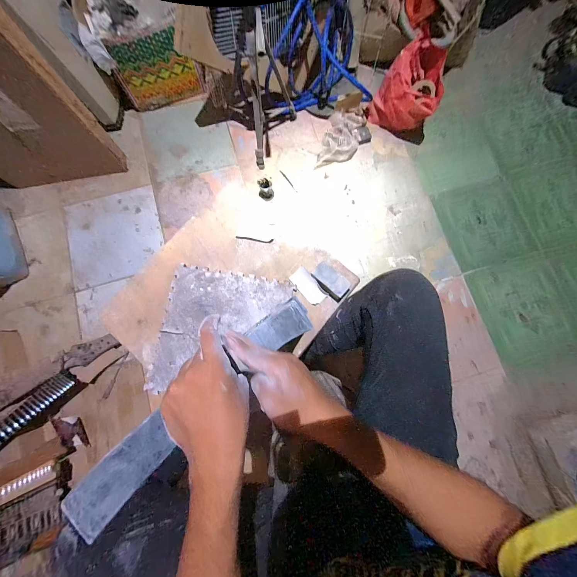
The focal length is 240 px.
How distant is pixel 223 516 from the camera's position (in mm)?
228

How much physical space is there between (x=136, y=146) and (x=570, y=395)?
210.0cm

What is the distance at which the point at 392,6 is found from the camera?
3.277 feet

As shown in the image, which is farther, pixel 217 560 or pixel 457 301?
pixel 457 301

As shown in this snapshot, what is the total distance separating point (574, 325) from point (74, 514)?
5.275 feet

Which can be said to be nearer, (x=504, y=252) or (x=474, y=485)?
(x=474, y=485)

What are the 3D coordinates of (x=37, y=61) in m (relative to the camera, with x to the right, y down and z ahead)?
(-0.722, -0.652, 0.705)

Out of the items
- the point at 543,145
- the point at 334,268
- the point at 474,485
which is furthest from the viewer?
the point at 543,145

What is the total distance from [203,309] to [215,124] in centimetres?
101.0

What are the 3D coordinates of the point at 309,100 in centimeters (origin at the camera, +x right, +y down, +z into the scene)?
(10.3, -90.0, 117.4)

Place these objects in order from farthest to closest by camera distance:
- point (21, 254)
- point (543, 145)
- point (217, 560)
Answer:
point (543, 145), point (21, 254), point (217, 560)

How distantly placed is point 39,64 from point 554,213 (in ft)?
6.475

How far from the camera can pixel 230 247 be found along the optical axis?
2.109ft

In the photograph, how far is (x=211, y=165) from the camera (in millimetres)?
1126

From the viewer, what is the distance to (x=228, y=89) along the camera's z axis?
1080mm

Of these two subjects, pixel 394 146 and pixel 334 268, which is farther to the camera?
pixel 394 146

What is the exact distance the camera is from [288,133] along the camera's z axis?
3.831 ft

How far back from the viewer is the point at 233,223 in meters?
0.656

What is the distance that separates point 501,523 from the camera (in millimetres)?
258

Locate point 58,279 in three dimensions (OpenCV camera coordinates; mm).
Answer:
(-948, -37, 1010)

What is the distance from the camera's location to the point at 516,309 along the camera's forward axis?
3.374 feet

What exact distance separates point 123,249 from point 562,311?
1.869 m

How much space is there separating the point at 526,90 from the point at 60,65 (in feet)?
6.600
